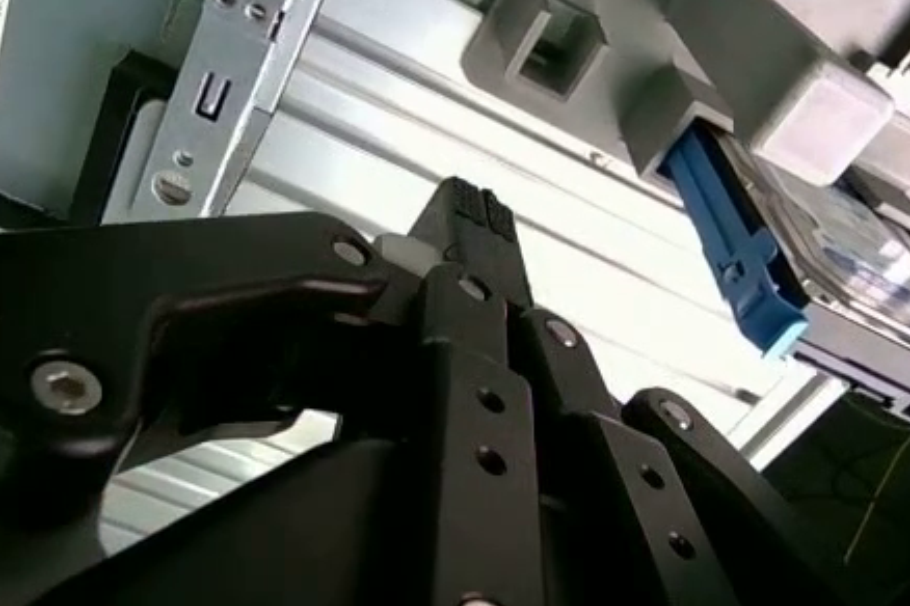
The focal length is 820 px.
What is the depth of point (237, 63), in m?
0.18
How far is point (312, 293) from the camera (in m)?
0.10
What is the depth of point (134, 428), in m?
0.07
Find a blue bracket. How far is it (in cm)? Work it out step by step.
Position in the image: (738, 252)
Opposite edges: (705, 257), (765, 228)
Size in the image = sqrt((765 - 705)**2 + (257 - 228)**2) = 67 px
Actual size ~ 2.2 cm
Distance = focal length * actual size / size in the image = 820 * 2.2 / 67 = 26.9 cm
